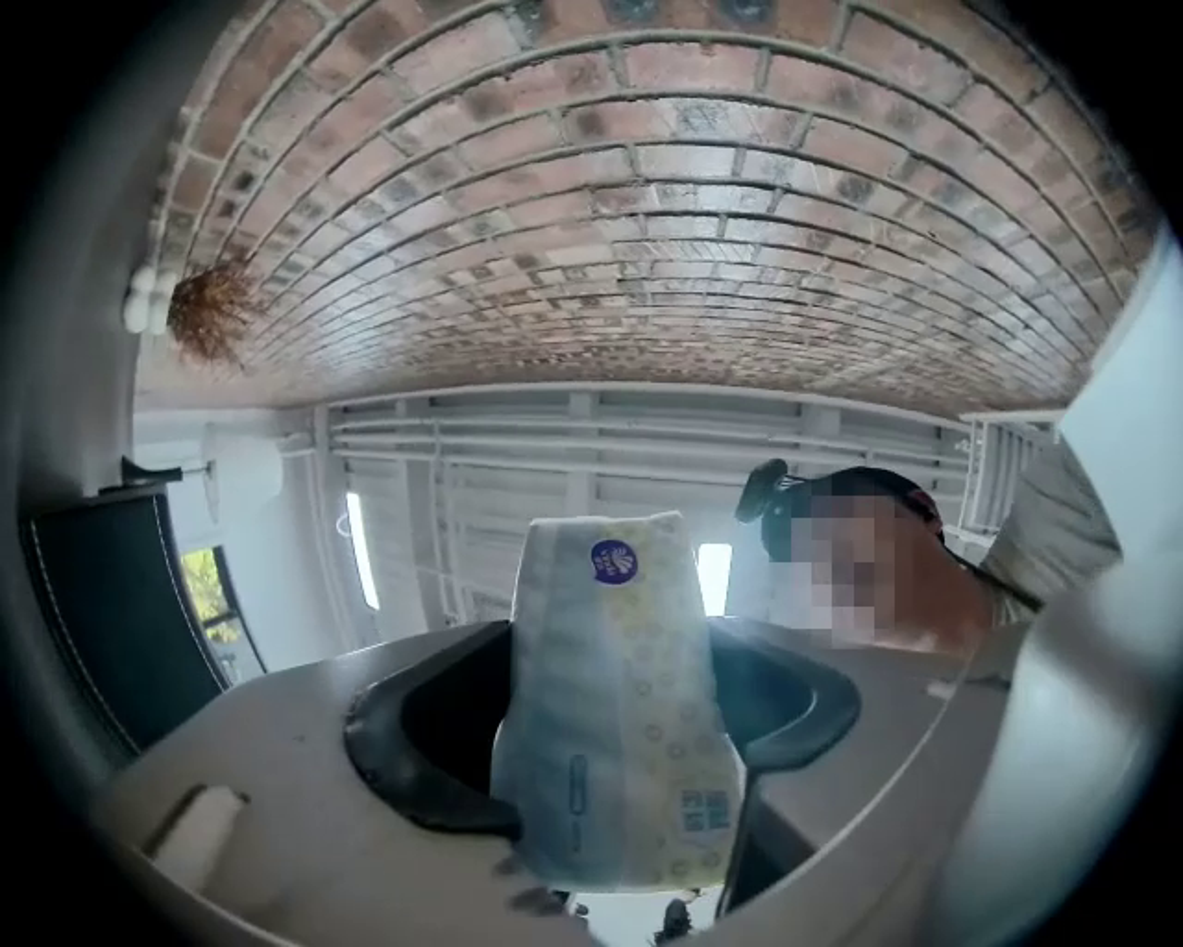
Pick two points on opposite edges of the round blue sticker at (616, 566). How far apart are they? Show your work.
Real span ≈ 1.6 cm
Endpoints: (609, 539), (621, 583)
Apparent span = √((621 - 609)² + (583 - 539)²) = 46 px
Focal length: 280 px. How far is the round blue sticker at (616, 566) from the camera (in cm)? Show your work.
Depth = focal length · real span / apparent span = 280 · 1.6 / 46 = 9.7 cm
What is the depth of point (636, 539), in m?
0.099
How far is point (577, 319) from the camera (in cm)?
69.3
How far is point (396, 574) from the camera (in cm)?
267.1
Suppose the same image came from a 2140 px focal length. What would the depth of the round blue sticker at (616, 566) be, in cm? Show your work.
Depth = focal length · real span / apparent span = 2140 · 1.6 / 46 = 74.4 cm
